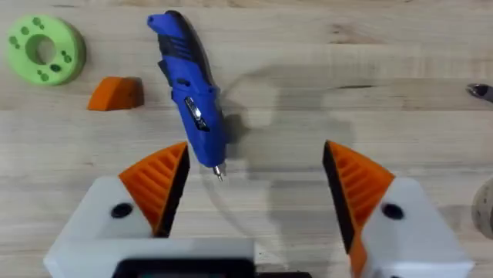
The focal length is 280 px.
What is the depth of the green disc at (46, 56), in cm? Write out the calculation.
Physical size ≈ 8.5 cm
Edge pixels: (46, 16), (46, 85)
Size in pixels = 85 - 16 = 69 px
Distance from the camera = focal length * physical size / size in pixels = 280 * 8.5 / 69 = 34.5 cm
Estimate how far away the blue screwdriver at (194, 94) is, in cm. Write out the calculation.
Physical size ≈ 5.3 cm
Edge pixels: (176, 102), (215, 86)
Size in pixels = sqrt((215 - 176)^2 + (102 - 86)^2) = 42 px
Distance from the camera = focal length * physical size / size in pixels = 280 * 5.3 / 42 = 35.3 cm
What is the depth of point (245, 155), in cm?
40.1
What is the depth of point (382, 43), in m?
0.387
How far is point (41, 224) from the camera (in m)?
0.405
